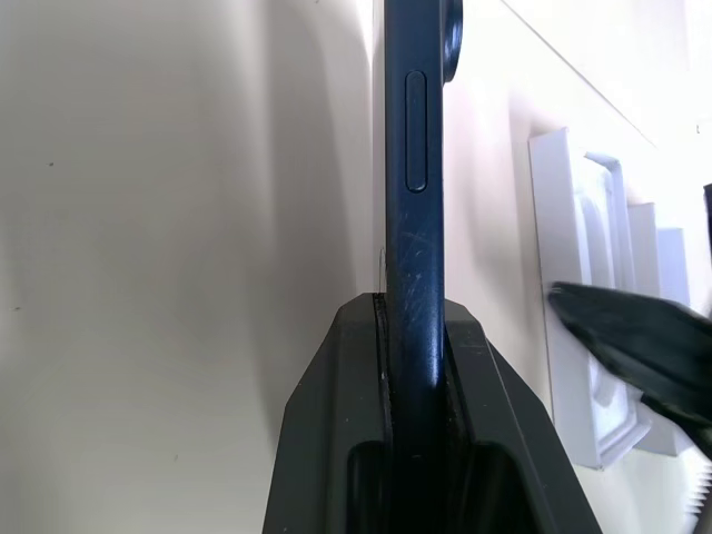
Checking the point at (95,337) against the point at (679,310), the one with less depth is the point at (95,337).
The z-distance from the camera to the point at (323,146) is 140mm.
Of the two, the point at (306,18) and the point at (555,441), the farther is the point at (306,18).
